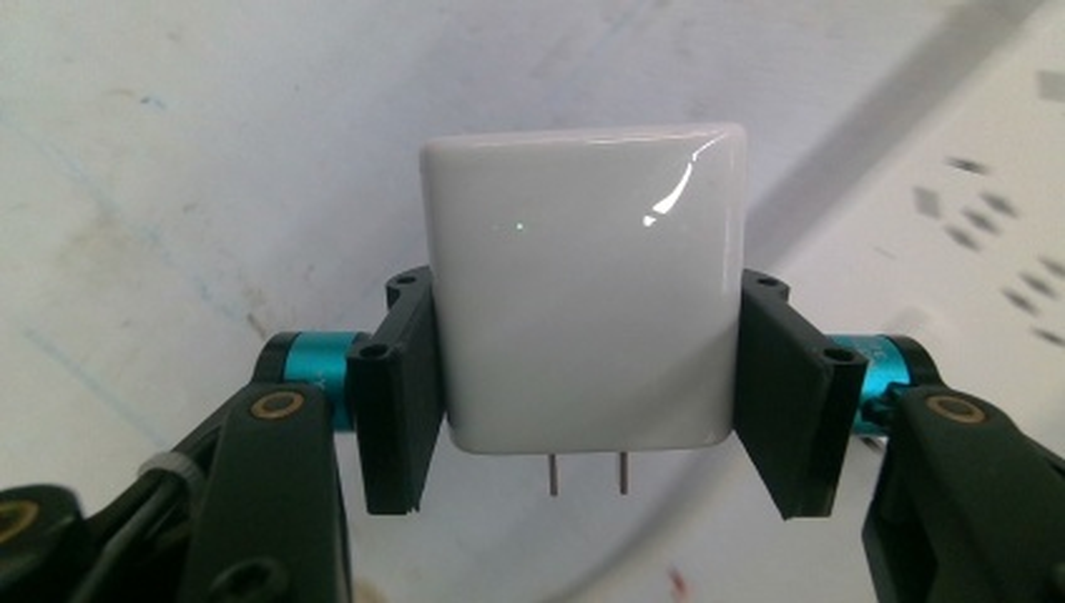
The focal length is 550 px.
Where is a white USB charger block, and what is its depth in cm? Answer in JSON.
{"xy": [586, 219], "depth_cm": 8.6}
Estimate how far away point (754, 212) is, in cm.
17.6
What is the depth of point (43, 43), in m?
0.173
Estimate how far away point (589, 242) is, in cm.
8.7
